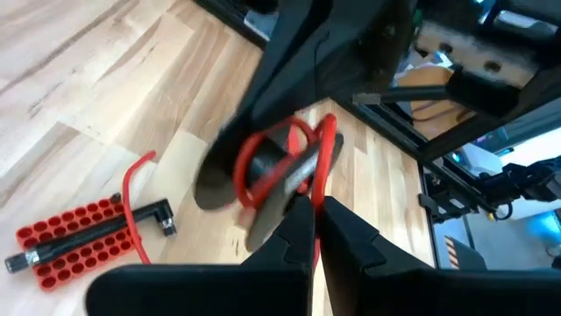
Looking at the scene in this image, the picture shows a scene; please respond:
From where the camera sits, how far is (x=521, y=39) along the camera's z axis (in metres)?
0.12

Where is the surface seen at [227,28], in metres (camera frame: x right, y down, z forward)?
(-0.087, -0.206, 0.440)

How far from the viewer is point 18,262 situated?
0.17 meters

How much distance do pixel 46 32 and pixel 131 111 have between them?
0.11 m

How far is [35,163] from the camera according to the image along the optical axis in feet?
0.72

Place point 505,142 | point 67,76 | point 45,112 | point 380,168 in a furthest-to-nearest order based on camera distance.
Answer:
point 505,142
point 380,168
point 67,76
point 45,112

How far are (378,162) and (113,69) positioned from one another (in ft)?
1.39

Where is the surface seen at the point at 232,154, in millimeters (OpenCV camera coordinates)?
(-23, -3, 127)

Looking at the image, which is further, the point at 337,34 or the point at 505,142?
the point at 505,142

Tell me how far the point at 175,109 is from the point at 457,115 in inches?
47.33

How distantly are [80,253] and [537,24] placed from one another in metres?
0.28

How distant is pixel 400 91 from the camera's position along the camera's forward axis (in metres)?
0.49

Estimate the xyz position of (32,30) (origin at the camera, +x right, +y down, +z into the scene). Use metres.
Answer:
(-0.237, -0.123, 0.266)

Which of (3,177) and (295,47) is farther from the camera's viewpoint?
(3,177)

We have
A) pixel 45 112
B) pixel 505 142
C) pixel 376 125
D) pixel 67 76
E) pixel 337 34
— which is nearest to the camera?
pixel 337 34

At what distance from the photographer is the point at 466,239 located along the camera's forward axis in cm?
220.7

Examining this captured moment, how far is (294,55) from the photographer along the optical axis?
0.13 m

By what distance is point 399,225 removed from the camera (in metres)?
0.46

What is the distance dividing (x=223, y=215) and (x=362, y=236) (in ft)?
0.78

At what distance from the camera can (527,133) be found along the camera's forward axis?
6.705 feet

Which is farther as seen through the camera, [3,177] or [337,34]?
[3,177]

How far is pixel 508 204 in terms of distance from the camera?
0.67 m

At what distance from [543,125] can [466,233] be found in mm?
948
